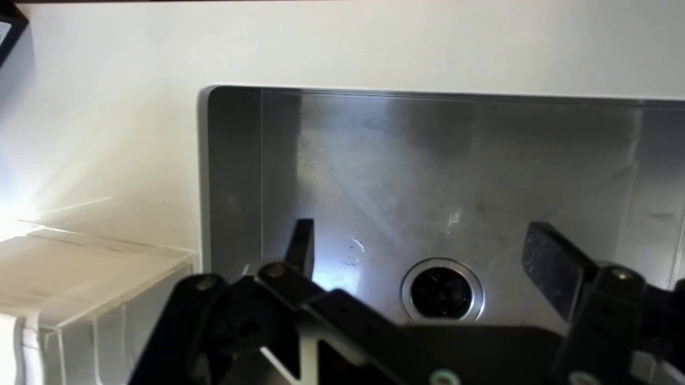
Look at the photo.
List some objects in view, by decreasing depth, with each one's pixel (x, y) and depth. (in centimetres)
- stainless steel sink: [390, 184]; 57.1 cm
- black box: [13, 22]; 43.0 cm
- clear plastic container: [75, 308]; 32.1 cm

